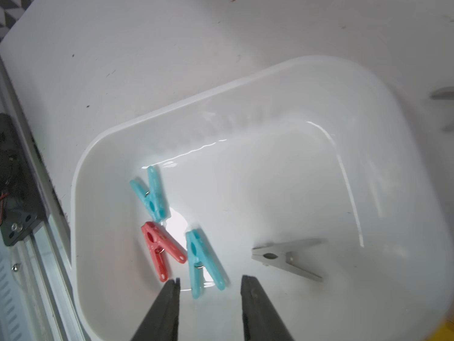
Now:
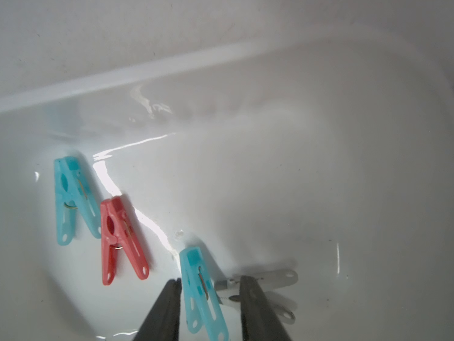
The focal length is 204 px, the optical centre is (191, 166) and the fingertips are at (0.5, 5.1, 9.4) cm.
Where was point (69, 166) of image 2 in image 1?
[149, 177]
